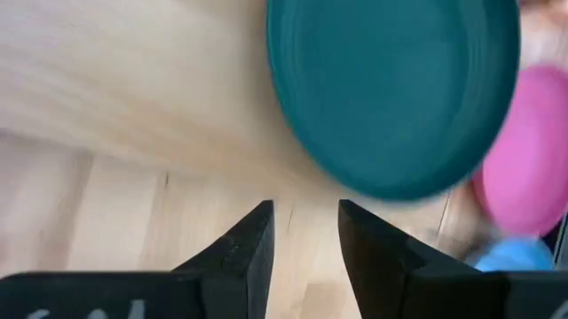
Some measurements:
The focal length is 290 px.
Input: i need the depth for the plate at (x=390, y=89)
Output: Maybe 20.0 cm.
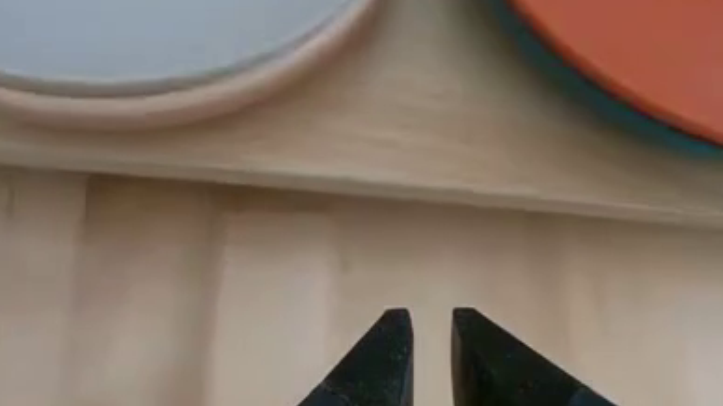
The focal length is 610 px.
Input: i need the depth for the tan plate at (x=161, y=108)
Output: Maybe 16.8 cm.
